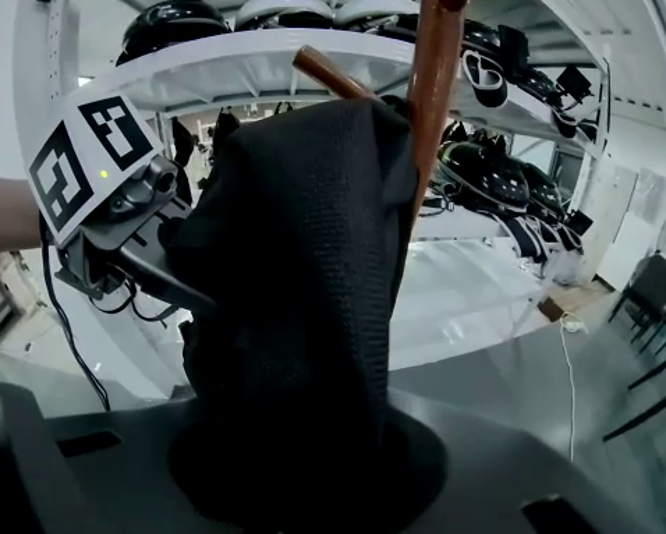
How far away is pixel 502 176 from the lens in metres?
0.65

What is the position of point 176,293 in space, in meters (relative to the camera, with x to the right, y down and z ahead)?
(-0.117, 0.019, 0.133)

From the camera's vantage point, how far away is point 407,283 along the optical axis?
99.5cm

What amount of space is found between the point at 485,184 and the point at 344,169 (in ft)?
2.86

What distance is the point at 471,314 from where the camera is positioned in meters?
0.89

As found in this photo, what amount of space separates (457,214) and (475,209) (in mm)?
123

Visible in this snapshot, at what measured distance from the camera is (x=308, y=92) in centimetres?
78.9

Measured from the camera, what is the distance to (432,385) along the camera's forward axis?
0.93 m

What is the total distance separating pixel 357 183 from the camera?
0.08 m

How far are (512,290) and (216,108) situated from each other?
1.72 m

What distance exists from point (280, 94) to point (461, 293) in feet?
4.05

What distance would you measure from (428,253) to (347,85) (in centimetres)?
127.2

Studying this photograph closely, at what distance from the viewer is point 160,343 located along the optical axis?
649 millimetres

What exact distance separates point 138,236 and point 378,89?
3.346 ft

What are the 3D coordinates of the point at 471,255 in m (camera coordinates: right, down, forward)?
(0.897, -0.078, 1.242)

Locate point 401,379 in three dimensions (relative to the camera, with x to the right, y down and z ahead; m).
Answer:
(0.353, 0.563, 0.958)

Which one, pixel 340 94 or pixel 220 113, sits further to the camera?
pixel 220 113

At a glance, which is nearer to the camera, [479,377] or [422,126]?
[422,126]

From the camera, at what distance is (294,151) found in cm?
8.0

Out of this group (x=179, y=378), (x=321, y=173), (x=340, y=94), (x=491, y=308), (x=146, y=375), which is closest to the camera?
(x=321, y=173)

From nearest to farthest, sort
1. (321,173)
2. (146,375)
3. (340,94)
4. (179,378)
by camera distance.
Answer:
(321,173), (340,94), (146,375), (179,378)

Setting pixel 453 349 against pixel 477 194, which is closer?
pixel 477 194

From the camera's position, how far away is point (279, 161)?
0.08 m
